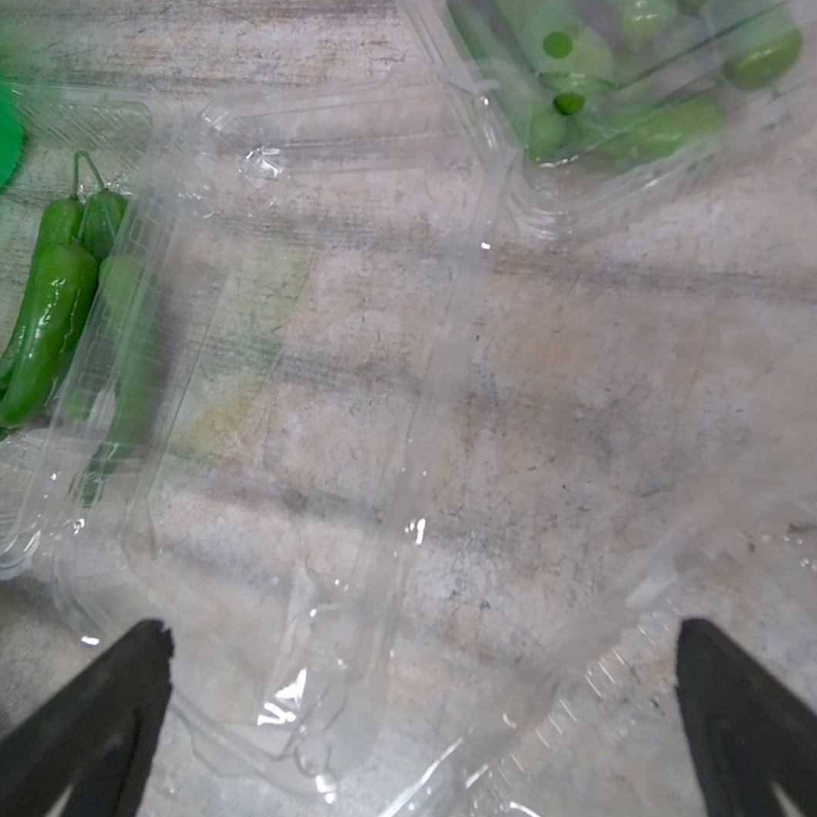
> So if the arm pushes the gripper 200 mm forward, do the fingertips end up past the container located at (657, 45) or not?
Yes
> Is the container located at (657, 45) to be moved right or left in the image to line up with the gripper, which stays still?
Left
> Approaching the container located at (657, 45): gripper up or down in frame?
Up
